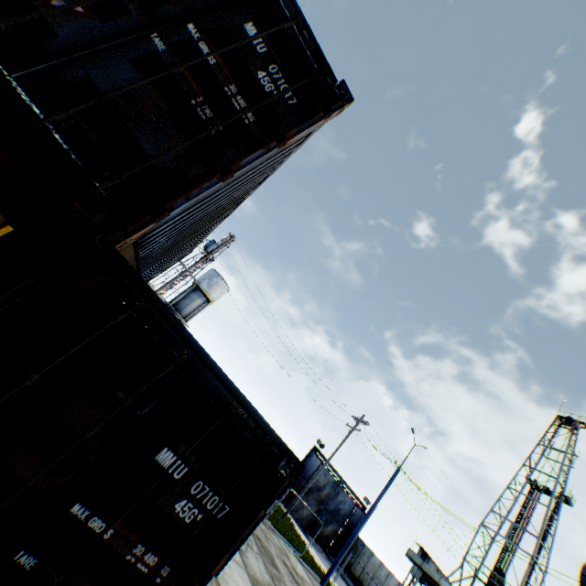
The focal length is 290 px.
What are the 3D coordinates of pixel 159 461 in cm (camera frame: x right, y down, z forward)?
(-102, 129, 225)

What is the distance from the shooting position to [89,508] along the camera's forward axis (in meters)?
2.05

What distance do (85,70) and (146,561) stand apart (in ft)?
12.3

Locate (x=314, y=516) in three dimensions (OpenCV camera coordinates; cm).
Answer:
(227, 2361, 3091)

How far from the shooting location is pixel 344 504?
3262 cm

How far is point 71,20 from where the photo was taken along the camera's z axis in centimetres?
221

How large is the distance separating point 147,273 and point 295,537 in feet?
65.6

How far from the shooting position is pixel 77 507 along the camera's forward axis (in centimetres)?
202

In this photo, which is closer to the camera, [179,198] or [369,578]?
[179,198]

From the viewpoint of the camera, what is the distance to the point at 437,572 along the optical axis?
33.5 metres

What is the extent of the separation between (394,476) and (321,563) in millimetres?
10034

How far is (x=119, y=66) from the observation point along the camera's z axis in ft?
7.69

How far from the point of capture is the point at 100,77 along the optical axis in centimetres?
228

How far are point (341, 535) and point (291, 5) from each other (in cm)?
4195

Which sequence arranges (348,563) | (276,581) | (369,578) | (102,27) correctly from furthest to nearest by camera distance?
(348,563)
(369,578)
(276,581)
(102,27)

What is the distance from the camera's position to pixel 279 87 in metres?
2.99

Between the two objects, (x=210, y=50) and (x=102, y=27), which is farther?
(x=210, y=50)

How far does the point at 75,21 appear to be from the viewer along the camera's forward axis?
2217 millimetres

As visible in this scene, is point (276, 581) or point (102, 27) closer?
point (102, 27)

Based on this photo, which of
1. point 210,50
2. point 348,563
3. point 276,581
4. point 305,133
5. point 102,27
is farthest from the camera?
point 348,563

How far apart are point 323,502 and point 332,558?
5.20 m

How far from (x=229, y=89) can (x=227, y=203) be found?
8.39ft

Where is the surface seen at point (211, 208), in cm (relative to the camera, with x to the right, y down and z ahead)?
(-121, -125, 432)
